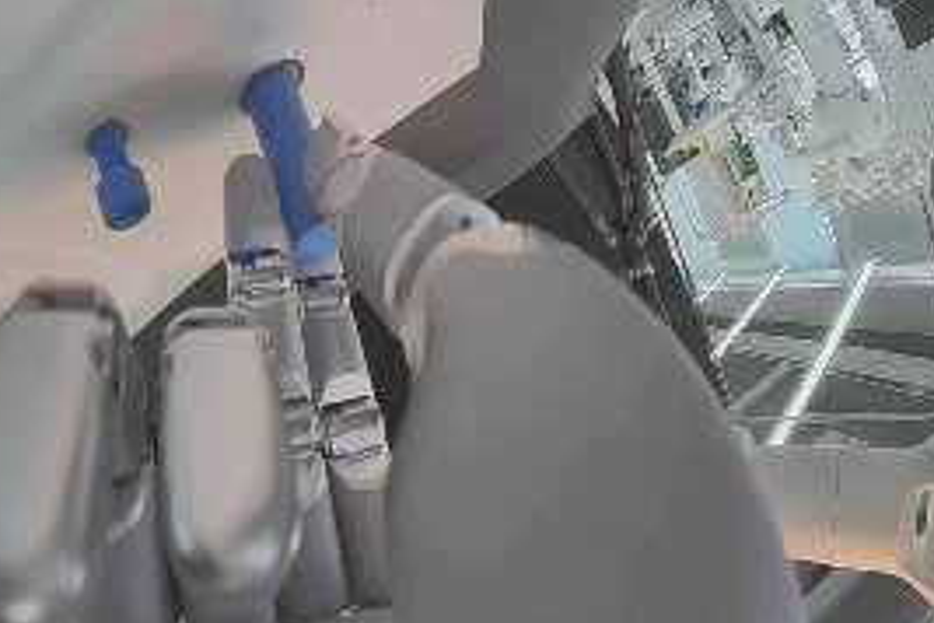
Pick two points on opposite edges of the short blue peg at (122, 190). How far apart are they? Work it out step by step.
True size ~ 2.5 cm
Edge pixels: (108, 121), (130, 230)
Apparent size = sqrt((130 - 108)**2 + (230 - 121)**2) = 111 px
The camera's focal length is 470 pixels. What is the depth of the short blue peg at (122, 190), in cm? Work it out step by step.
Distance from the camera = focal length * true size / apparent size = 470 * 2.5 / 111 = 10.6 cm
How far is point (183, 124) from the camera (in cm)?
12.7
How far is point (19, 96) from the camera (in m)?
0.076
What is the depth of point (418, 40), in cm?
17.8
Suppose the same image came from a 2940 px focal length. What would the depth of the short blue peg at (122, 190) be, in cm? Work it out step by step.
Distance from the camera = focal length * true size / apparent size = 2940 * 2.5 / 111 = 66.2 cm
